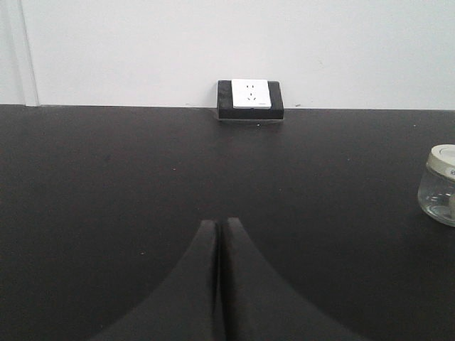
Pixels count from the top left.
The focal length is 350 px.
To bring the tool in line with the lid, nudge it right.
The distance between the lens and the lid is 16.0 inches.
